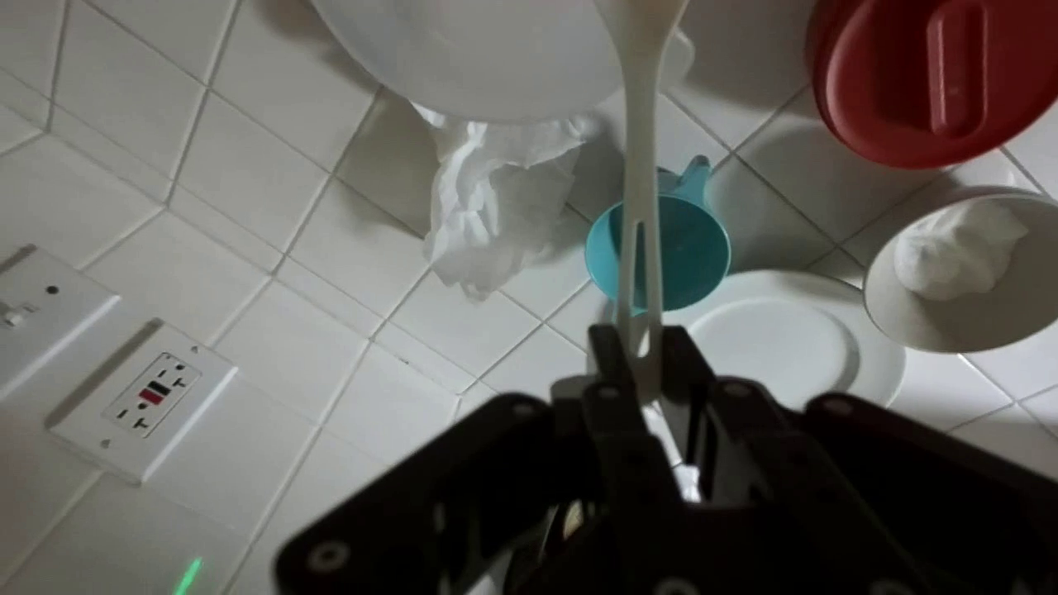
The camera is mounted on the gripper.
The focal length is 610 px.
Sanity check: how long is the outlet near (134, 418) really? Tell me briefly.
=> Approximately 0.113 m.
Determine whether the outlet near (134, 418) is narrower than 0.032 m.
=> No.
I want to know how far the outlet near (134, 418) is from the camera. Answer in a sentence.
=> It's 0.443 m away.
